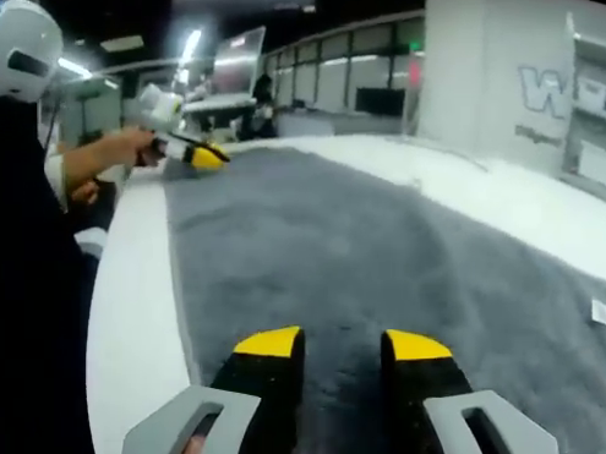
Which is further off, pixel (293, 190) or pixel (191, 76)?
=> pixel (191, 76)
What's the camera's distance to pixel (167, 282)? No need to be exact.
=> 183 millimetres
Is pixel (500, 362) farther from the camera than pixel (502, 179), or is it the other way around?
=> pixel (502, 179)
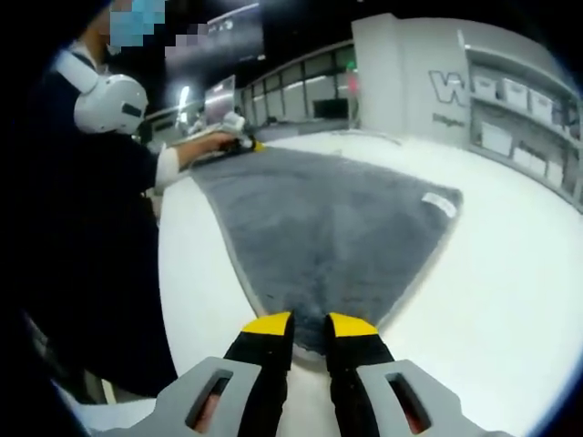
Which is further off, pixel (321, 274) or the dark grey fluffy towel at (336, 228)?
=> the dark grey fluffy towel at (336, 228)
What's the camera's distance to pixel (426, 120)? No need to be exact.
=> 1969 millimetres
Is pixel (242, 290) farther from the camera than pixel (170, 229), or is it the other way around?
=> pixel (170, 229)
